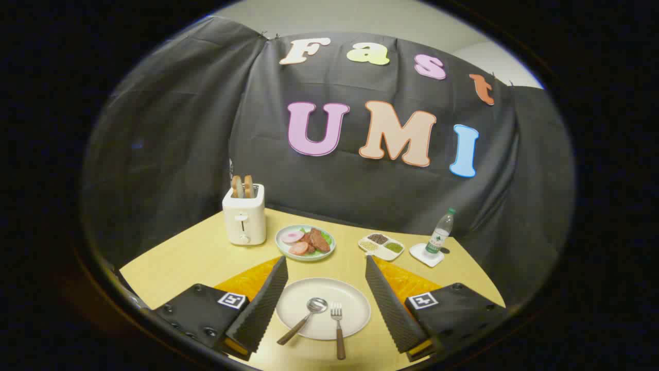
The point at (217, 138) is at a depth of 748 mm.
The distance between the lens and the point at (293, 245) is 527 mm.
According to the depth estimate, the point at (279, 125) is 791 mm from the camera.
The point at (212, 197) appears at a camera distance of 843 mm.
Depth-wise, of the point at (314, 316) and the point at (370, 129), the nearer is the point at (314, 316).
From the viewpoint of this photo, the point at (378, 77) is 632 mm away.
